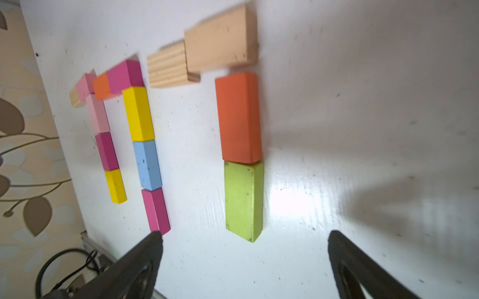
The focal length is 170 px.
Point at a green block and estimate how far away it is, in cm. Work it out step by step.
Pixel: (243, 199)
Edges: (244, 164), (244, 239)
Apparent size = 239 - 164 = 75 px
True size ≈ 6.1 cm
Depth = focal length × true size / apparent size = 170 × 6.1 / 75 = 13.8 cm
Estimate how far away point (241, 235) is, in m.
0.142
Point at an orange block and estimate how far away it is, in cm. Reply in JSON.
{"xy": [239, 116], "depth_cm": 12.1}
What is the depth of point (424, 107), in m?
0.081
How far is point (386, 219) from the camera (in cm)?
9.9
